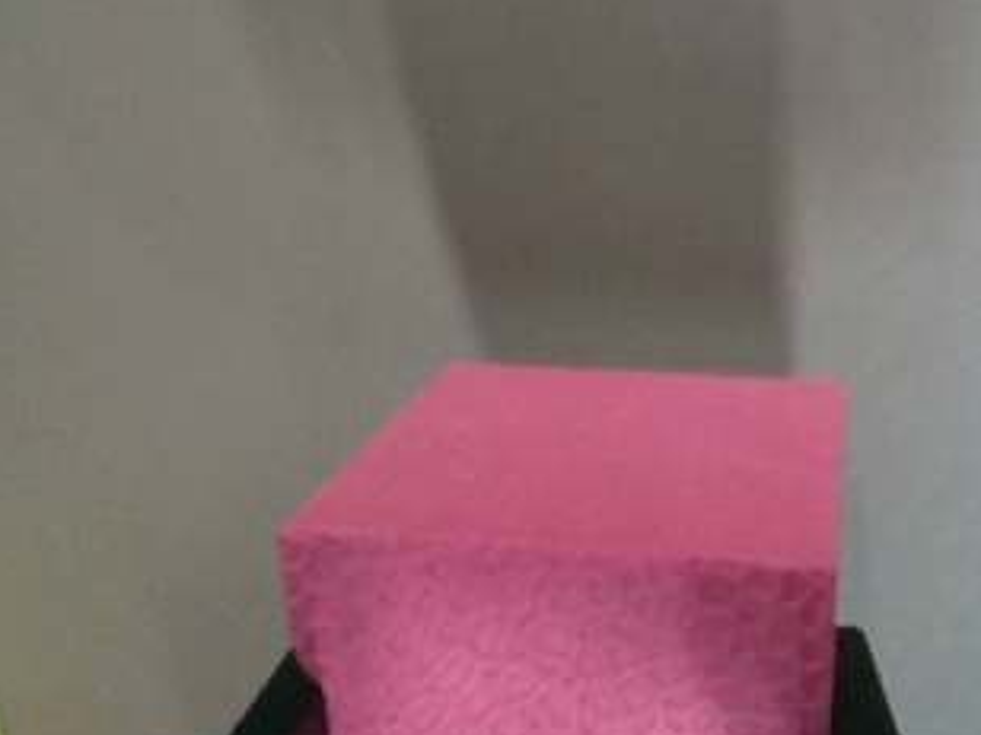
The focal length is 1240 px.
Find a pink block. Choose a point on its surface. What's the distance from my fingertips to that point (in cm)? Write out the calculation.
Where the fingertips would meet: at (585, 725), depth: about 16.4 cm
Pink block: at (565, 587), depth: about 12.7 cm
Ahead = object depth - fingertip depth = 12.7 - 16.4 = -3.7 cm
Right of the fingertips: about 0.0 cm
Down from the fingertips: about -2.9 cm
Distance = sqrt(ahead^2 + right^2 + down^2) = sqrt((-3.7)^2 + 0.0^2 + (-2.9)^2) = 4.7 cm
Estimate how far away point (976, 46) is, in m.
0.220
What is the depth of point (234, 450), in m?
0.276
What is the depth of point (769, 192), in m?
0.235
